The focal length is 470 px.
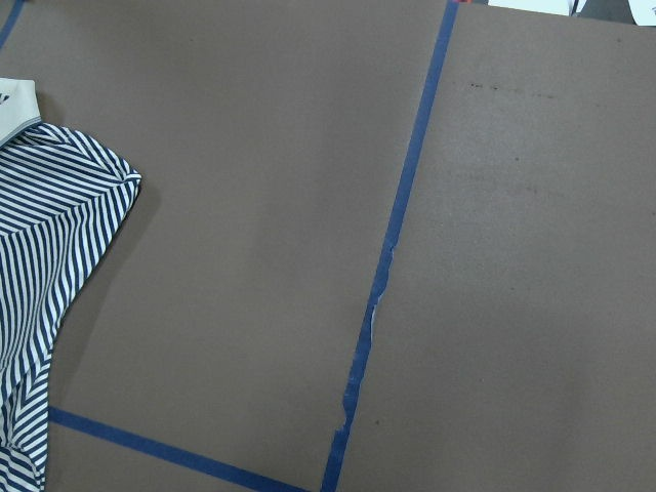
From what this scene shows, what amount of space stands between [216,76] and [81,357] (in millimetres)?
252

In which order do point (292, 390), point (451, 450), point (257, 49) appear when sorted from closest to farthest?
point (451, 450) → point (292, 390) → point (257, 49)

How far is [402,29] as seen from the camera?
0.40 m

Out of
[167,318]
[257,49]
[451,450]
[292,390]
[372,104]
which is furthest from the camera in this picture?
[257,49]

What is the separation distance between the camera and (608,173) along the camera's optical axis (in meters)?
0.35

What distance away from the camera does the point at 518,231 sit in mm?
342

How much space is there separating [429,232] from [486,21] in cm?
19.2

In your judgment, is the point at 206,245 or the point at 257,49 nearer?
the point at 206,245

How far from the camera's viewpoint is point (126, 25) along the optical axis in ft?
1.43

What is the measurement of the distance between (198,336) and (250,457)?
91 millimetres

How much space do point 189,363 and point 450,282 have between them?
0.20 m

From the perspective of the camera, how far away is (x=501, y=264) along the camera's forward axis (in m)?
0.34

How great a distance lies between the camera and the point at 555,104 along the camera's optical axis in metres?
0.37

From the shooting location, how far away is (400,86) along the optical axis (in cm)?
38.7

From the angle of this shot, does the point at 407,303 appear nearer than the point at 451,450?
No

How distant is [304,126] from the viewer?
38.6cm

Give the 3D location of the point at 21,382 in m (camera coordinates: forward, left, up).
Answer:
(0.343, 0.224, -0.101)

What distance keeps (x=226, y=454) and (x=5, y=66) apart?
40.5cm

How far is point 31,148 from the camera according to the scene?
398 millimetres

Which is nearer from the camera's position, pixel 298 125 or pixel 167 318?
pixel 167 318

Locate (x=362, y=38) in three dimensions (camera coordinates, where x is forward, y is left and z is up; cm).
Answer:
(40.4, -2.8, 17.5)

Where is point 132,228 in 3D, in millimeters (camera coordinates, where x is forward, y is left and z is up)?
(379, 157, 13)

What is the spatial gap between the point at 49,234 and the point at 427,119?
318mm
